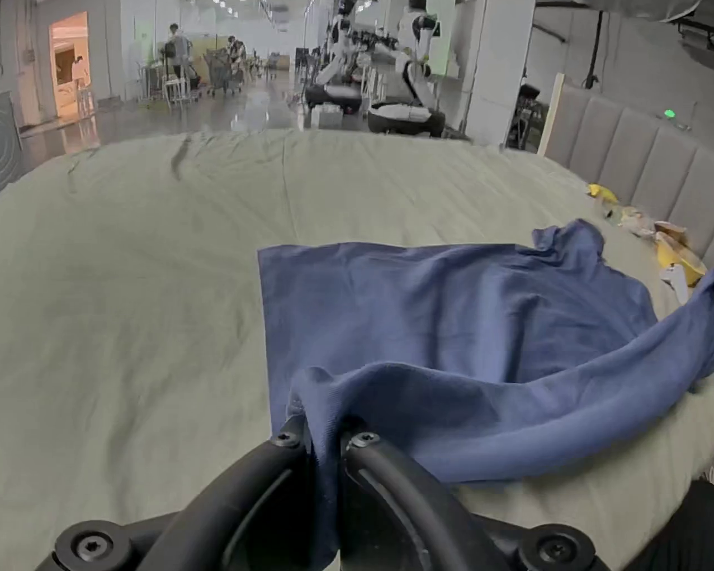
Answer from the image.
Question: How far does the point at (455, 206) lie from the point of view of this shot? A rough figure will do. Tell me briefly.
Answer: Roughly 58 centimetres from the viewpoint.

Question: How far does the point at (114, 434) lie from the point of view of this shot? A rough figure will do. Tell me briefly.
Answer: Roughly 18 centimetres from the viewpoint.

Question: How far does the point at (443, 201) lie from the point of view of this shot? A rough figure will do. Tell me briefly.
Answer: Roughly 58 centimetres from the viewpoint.

